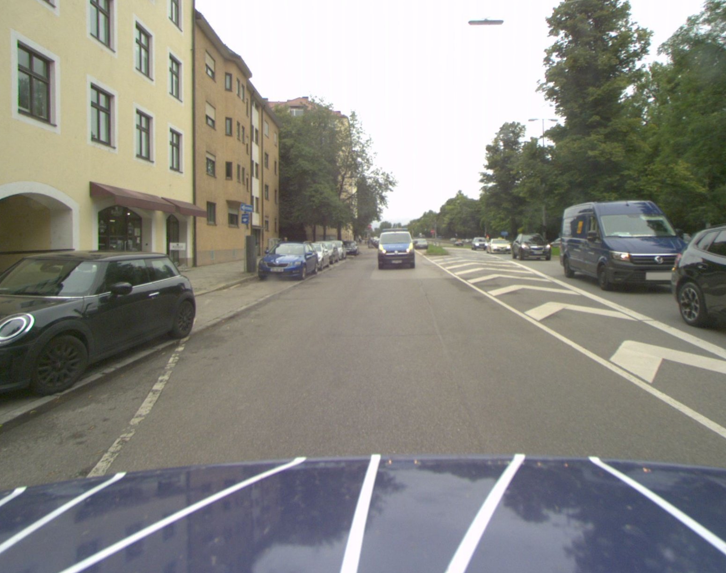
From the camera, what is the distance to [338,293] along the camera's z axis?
43.8 feet

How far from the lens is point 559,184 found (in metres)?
29.6

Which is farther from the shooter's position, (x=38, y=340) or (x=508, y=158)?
(x=508, y=158)

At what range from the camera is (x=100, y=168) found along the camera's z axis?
14023mm

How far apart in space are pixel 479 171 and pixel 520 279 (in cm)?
4225

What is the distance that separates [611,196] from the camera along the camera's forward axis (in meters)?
27.3

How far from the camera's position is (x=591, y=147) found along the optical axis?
28.4 m

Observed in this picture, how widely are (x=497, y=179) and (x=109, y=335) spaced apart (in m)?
53.9

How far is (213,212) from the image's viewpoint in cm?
2475

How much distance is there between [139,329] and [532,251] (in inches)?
908

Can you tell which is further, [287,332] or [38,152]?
[38,152]

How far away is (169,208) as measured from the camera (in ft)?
56.2

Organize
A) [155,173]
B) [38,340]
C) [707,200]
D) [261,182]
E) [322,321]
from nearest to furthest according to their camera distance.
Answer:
[38,340] → [322,321] → [155,173] → [261,182] → [707,200]

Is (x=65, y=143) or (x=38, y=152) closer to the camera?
(x=38, y=152)

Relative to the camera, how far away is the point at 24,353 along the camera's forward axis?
4.35 metres

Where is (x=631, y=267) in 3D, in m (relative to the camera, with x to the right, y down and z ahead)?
(6.76, -0.50, 10.42)

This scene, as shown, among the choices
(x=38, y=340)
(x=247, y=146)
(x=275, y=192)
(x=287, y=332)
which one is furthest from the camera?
(x=275, y=192)

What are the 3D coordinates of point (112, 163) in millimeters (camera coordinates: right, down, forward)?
(-8587, -4293, 14639)

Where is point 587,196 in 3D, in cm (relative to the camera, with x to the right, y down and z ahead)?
(1615, -642, 2939)

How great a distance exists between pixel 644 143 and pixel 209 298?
3322 cm

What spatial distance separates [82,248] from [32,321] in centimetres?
1015

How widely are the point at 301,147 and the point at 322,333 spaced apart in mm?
35452

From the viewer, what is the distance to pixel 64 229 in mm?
12842
